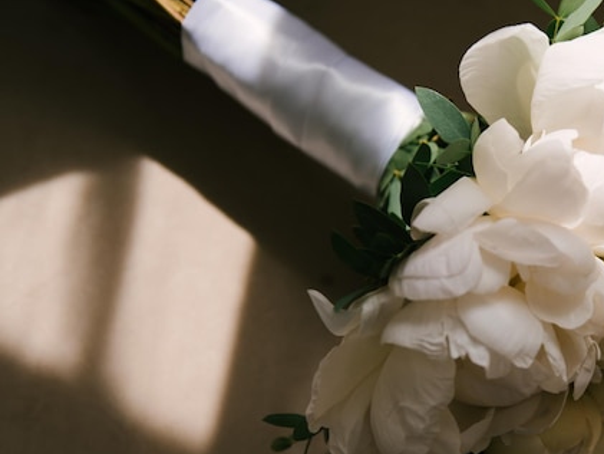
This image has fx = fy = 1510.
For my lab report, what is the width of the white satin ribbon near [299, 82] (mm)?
Around 46 mm, I'd say.
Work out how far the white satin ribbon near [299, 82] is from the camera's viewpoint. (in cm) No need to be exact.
It's 70 cm away.
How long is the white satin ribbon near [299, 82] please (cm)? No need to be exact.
I'd put the white satin ribbon near [299, 82] at 11 cm.
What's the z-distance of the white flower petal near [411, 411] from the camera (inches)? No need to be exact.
It's about 22 in away.
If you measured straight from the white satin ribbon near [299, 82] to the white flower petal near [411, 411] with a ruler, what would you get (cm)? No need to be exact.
approx 20 cm
